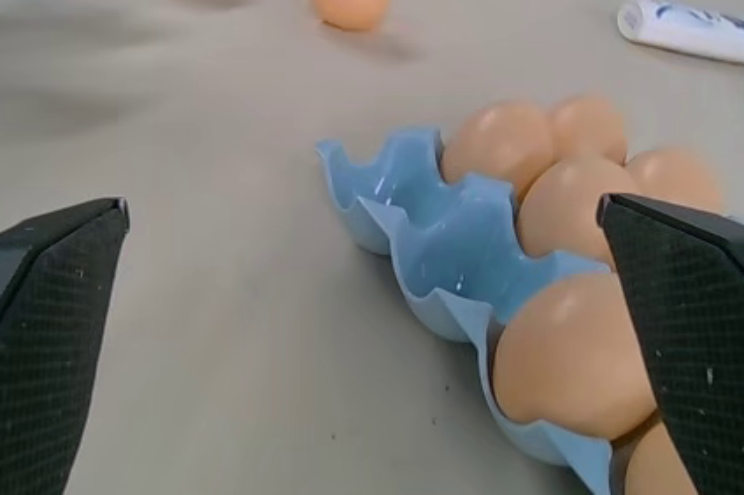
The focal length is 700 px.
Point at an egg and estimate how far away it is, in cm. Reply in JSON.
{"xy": [571, 371], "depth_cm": 17.8}
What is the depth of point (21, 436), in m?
0.068
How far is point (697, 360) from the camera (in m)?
0.079
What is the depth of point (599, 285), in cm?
19.1
